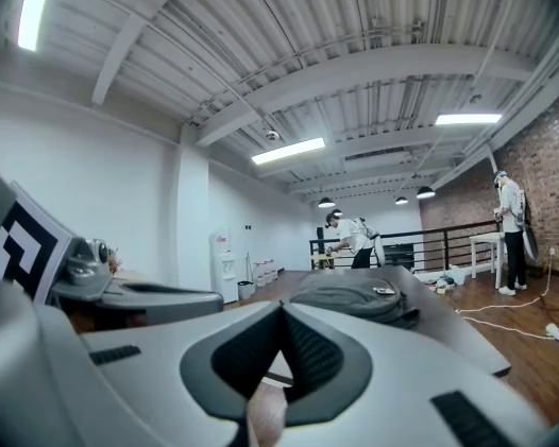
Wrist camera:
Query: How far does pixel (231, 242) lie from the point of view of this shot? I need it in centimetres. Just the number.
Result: 287
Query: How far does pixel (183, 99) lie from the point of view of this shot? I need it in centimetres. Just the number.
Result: 173
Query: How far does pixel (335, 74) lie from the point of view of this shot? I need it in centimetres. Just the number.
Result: 129
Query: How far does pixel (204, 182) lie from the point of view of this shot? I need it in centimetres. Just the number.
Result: 251
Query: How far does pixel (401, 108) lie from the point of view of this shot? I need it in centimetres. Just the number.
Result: 199
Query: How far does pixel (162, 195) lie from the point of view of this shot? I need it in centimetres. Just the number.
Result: 207
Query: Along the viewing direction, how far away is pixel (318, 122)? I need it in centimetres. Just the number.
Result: 257
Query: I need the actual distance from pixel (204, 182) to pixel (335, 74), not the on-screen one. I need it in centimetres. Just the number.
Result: 243
